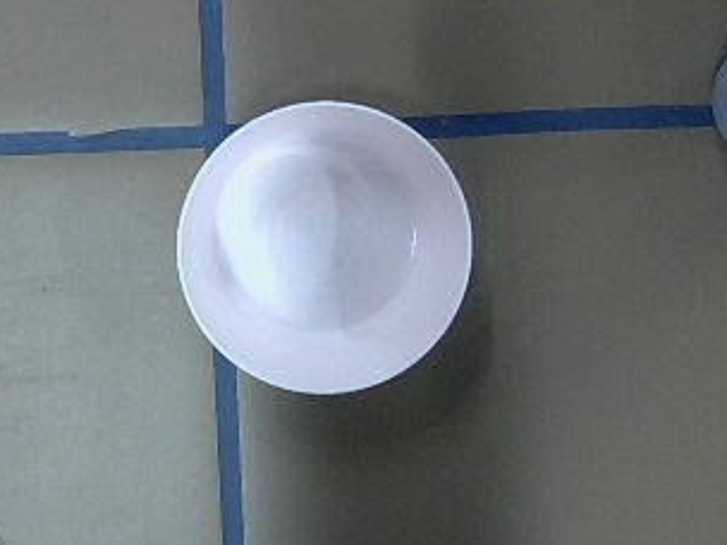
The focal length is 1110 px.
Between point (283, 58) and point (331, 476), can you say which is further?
point (331, 476)

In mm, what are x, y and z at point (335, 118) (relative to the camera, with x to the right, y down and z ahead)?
(-11, -64, 455)

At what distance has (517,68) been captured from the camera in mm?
485

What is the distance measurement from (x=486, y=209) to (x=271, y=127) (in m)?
0.104

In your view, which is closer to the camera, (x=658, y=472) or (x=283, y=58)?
(x=283, y=58)

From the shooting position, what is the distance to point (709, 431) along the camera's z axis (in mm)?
519

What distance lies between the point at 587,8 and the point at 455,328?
0.152m

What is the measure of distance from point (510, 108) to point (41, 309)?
0.225m

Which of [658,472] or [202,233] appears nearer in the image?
[202,233]

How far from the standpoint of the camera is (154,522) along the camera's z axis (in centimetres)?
50.3

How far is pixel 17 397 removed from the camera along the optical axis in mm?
489

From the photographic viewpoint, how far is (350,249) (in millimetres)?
490

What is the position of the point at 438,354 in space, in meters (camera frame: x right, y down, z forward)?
(0.033, 0.037, 0.502)

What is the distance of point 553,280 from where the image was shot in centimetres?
50.1

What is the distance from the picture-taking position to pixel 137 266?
0.484 metres

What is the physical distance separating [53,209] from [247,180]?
86mm

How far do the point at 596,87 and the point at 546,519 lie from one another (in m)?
0.197

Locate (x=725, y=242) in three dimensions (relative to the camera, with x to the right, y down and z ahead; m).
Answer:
(0.161, -0.014, 0.506)

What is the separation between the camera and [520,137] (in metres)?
0.490

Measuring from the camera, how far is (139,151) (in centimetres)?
47.6

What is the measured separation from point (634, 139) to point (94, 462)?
28.1cm
